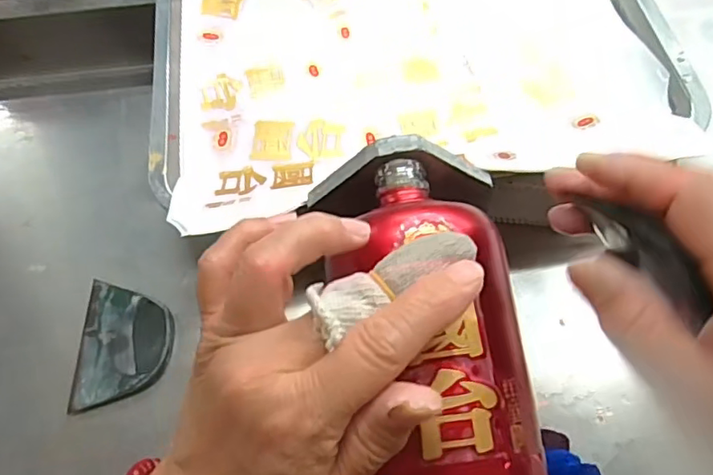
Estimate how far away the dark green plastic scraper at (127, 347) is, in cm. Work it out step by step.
Edges: (100, 280), (72, 414)
Real size ≈ 8.8 cm
Size in the image = sqrt((100 - 72)^2 + (414 - 280)^2) = 137 px
Focal length ≈ 570 px
Distance = focal length * real size / size in the image = 570 * 8.8 / 137 = 36.6 cm
